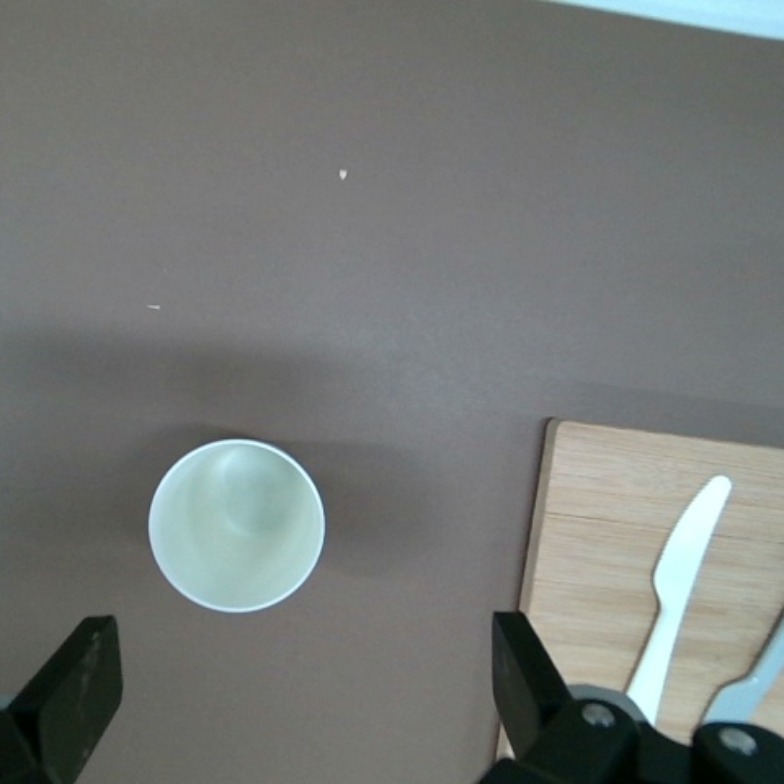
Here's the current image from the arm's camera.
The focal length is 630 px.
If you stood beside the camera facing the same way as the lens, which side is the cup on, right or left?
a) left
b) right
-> a
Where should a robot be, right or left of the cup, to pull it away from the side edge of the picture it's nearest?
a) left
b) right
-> b
